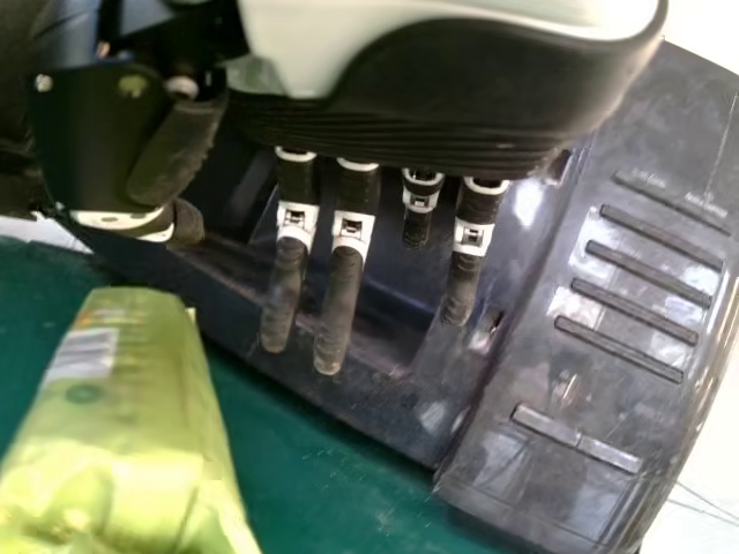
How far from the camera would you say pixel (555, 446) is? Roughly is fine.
About 16 cm from the camera.
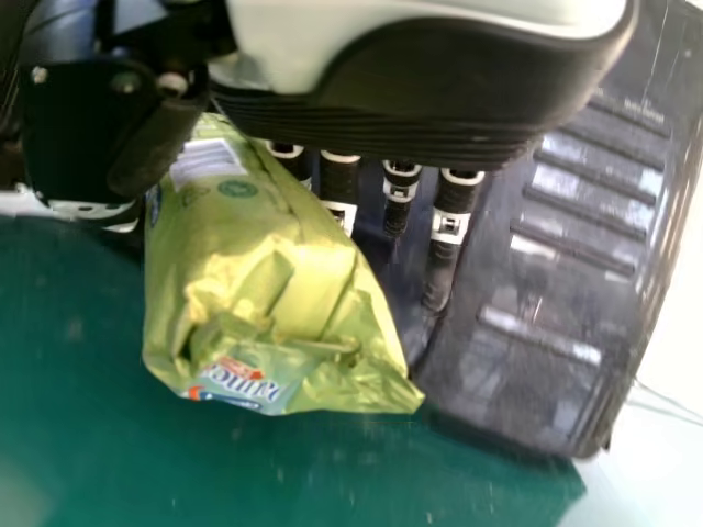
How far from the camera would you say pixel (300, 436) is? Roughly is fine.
About 14 cm from the camera.
